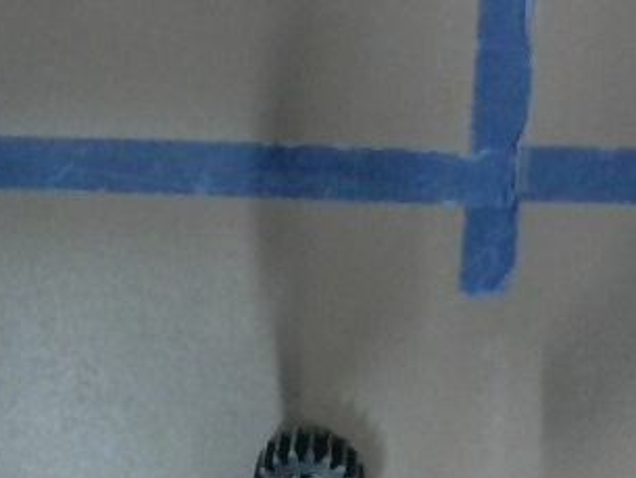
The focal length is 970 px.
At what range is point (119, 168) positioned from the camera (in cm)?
17.7

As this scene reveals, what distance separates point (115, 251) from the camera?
18.0cm

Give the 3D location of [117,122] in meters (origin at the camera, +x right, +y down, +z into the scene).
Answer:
(-0.036, -0.021, 0.175)

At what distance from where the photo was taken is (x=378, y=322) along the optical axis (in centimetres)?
18.2

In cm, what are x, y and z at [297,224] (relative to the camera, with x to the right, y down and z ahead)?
(-0.4, -0.3, 17.8)

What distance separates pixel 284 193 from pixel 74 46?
0.046m

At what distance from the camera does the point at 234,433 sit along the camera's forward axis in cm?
18.8

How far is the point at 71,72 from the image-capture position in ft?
0.567

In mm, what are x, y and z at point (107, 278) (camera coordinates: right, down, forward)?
(-40, 7, 182)

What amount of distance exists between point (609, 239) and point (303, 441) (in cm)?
6.8

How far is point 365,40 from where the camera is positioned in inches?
6.70

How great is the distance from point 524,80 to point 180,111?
61 mm

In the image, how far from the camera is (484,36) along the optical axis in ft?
0.556

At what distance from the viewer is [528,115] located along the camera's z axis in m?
0.172

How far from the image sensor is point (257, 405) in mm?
187

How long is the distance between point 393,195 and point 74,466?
8.3 cm

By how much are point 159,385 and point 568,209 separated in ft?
0.273
